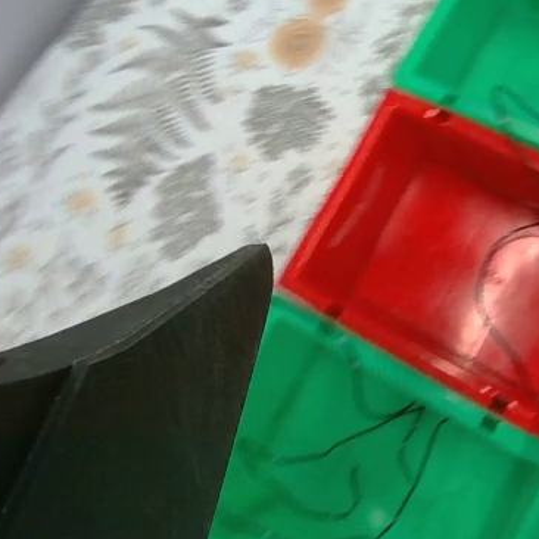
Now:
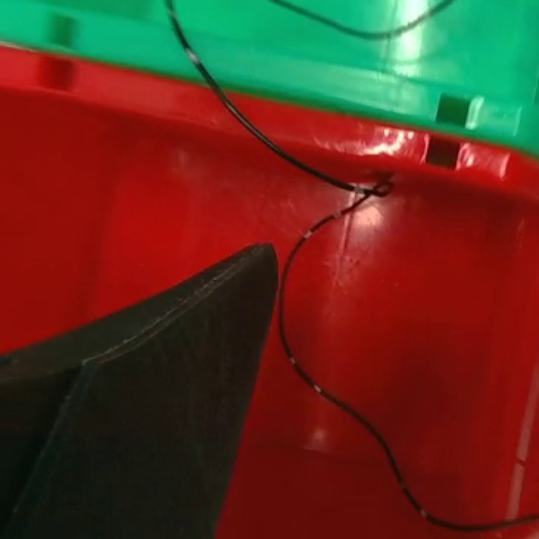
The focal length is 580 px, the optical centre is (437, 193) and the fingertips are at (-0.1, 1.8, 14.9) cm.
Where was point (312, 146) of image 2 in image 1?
out of view
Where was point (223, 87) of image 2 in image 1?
[511, 136]
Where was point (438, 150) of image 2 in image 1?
out of view
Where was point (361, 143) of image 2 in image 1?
out of view
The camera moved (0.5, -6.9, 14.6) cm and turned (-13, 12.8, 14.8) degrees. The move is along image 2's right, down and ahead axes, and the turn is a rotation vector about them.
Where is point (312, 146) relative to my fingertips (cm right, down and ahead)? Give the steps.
Match in image 1: out of view, so can't triangulate
Estimated depth ≈ 13.0 cm
Right of the camera = (x - centre x) * depth / focal length = (312 - 437) * 13.0 / 580 = -2.8 cm
Down from the camera = (y - centre y) * depth / focal length = (146 - 193) * 13.0 / 580 = -1.1 cm
From the fingertips = (right, down, depth) - fingertips = (-2.8, -1.1, 13.0) - (-0.1, 1.8, 14.9) = (-2.7, -2.9, -1.9) cm
Would the fingertips close on that exact spot? no
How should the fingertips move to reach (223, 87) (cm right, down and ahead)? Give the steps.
Match in image 1: (511, 136)
Lens distortion: small
With the camera's turn undone = (511, 136) rotated by (13, -12.8, -14.8) degrees = (347, -2)
Shift in x = 347 - 223 = 124 px
Pixels from centre = 347 - 437 = -90 px
Depth = (focal length * move right - pixels from centre * move ahead) / shift = (580 * 0.5 - (-90) * 14.6) / 124 = (290 - (-1314)) / 124 = 1604 / 124 = 12.9 cm
Right of the camera = (x - centre x) * depth / focal length = (223 - 437) * 12.9 / 580 = -4.8 cm
Down from the camera = (y - centre y) * depth / focal length = (87 - 193) * 12.9 / 580 = -2.4 cm
From the fingertips = (right, down, depth) - fingertips = (-4.8, -2.4, 12.9) - (-0.1, 1.8, 14.9) = (-4.7, -4.2, -2.0) cm
Would the fingertips close on that exact spot? no
